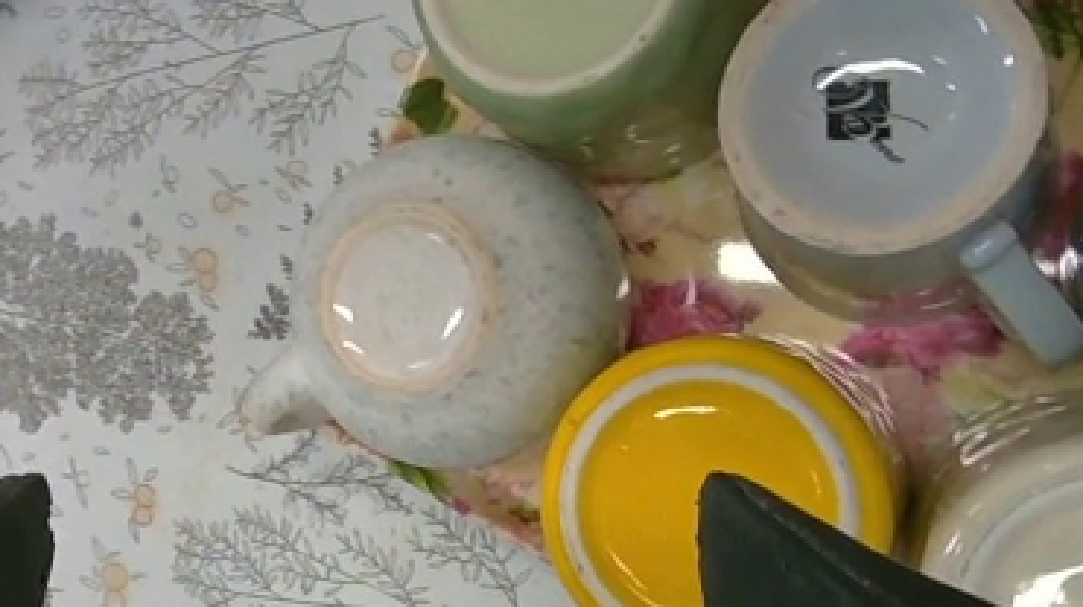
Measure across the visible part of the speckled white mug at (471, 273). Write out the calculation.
True span ≈ 9.2 cm
Edge pixels: (397, 460), (520, 151)
Span in pixels = sqrt((520 - 397)^2 + (460 - 151)^2) = 333 px
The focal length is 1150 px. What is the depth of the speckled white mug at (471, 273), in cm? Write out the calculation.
Distance from the camera = focal length * true span / span in pixels = 1150 * 9.2 / 333 = 31.8 cm
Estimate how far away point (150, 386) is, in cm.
45.3
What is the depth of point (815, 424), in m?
0.260
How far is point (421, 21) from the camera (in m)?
0.304
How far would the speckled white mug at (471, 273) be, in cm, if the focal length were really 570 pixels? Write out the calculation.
Distance from the camera = focal length * true span / span in pixels = 570 * 9.2 / 333 = 15.7 cm
